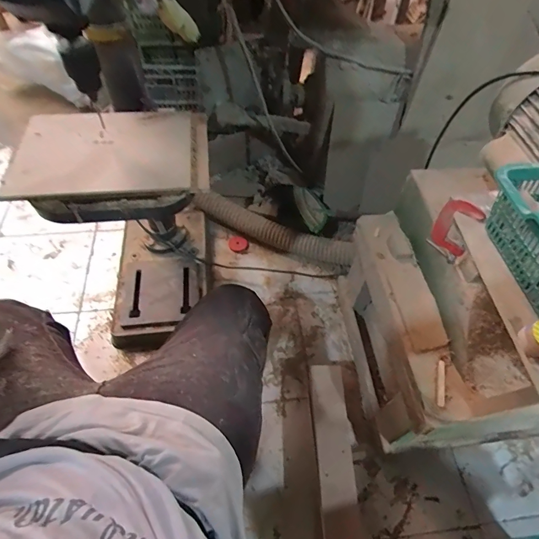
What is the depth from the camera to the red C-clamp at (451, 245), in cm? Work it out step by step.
Opposite edges: (472, 203), (440, 253)
Physical size across the line of sight ≈ 7.8 cm
Size in the image = √((472 − 440)² + (253 − 203)²) = 59 px
Focal length ≈ 380 px
Distance from the camera = focal length × physical size / size in the image = 380 × 7.8 / 59 = 50.2 cm
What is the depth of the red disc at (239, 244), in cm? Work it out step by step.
Opposite edges: (228, 245), (249, 245)
Physical size across the line of sight ≈ 6.7 cm
Size in the image = 249 − 228 = 21 px
Distance from the camera = focal length × physical size / size in the image = 380 × 6.7 / 21 = 121.2 cm
